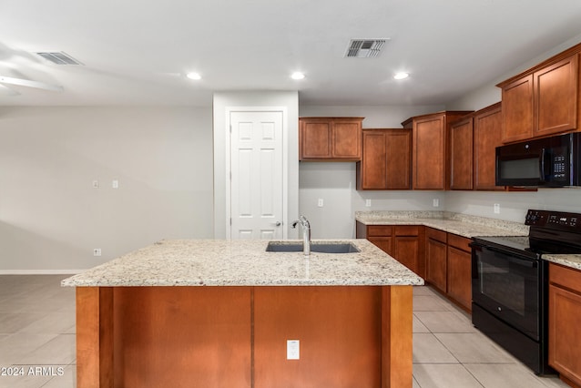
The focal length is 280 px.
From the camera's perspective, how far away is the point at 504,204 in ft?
10.7

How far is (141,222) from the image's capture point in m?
4.55

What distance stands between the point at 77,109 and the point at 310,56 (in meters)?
3.97

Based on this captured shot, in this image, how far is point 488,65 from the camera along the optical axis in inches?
119

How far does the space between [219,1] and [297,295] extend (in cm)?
206

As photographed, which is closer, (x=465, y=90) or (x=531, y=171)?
(x=531, y=171)

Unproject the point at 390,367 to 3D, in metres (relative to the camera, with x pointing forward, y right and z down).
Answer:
(1.55, 0.54, 0.95)

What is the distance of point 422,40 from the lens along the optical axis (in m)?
2.48

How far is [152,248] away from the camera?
2179 mm

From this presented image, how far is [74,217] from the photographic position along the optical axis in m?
4.52

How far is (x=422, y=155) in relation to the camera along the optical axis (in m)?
4.00

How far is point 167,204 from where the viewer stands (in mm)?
4558

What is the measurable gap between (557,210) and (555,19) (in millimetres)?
1620

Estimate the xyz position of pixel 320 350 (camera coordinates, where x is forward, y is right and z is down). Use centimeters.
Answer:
(176, 18, 97)

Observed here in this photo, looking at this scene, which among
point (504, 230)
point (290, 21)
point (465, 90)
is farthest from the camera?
point (465, 90)

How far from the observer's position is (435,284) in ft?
12.0

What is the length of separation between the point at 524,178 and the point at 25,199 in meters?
6.55

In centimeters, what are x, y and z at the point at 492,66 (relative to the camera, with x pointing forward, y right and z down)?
(304, 216, -137)

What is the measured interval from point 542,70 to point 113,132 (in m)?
5.36

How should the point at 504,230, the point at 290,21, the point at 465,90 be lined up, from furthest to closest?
the point at 465,90
the point at 504,230
the point at 290,21

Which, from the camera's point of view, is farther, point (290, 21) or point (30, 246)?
point (30, 246)

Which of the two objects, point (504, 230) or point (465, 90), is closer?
point (504, 230)

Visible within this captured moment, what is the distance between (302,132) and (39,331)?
12.0 ft
